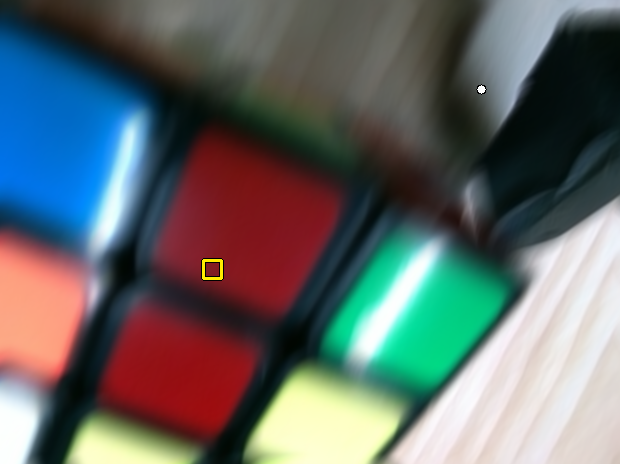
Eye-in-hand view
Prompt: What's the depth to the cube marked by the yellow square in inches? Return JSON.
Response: {"estimate_in": 2.0}

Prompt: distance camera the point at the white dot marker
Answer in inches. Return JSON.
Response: {"estimate_in": 3.5}

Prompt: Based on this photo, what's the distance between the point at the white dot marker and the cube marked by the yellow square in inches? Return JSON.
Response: {"estimate_in": 2.8}

